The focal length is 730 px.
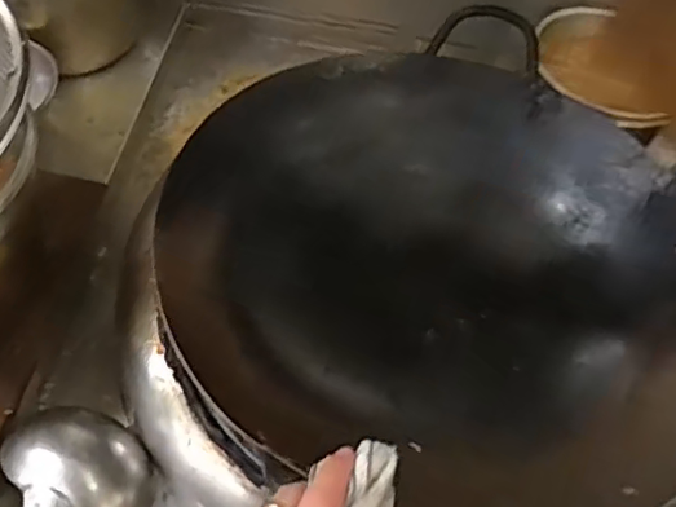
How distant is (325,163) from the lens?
0.695m

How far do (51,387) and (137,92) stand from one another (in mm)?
361

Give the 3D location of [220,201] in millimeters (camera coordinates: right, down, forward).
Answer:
(-102, -45, 623)

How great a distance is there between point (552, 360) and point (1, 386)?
47.0 cm

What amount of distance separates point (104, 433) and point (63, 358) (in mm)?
134

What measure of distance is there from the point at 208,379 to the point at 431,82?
1.168 ft

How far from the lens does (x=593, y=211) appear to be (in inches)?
27.07

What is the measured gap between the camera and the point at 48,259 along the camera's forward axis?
724 millimetres

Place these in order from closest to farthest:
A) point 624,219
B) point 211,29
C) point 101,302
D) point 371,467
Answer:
1. point 371,467
2. point 624,219
3. point 101,302
4. point 211,29

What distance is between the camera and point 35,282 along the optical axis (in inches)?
28.29

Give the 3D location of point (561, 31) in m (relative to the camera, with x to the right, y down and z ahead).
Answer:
(0.235, -0.243, 0.853)

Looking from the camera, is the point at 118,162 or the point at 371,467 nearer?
the point at 371,467

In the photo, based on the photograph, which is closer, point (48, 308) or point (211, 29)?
point (48, 308)

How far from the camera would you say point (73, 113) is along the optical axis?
0.795m

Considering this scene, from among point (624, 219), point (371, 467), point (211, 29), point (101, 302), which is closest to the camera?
point (371, 467)

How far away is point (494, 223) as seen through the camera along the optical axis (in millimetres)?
704

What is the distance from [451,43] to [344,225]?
350 millimetres

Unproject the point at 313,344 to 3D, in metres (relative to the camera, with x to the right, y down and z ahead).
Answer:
(-0.023, 0.075, 0.621)

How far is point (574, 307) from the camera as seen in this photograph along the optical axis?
2.194 ft

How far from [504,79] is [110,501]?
1.660 feet

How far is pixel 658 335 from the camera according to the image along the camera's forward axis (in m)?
0.621

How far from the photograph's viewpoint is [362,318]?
66.2 cm

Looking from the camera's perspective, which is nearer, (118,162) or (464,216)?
(464,216)
